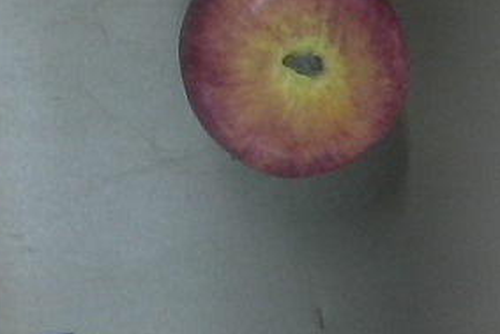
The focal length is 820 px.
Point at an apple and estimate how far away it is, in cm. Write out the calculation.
Position in the image: (292, 39)
Endpoints: (187, 95), (398, 25)
Span in the image = √((398 - 187)² + (95 - 25)²) = 222 px
Actual span ≈ 6.8 cm
Depth = focal length · actual span / span in the image = 820 · 6.8 / 222 = 25.1 cm
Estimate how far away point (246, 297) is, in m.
0.336
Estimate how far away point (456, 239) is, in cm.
33.4
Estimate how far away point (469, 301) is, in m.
0.342
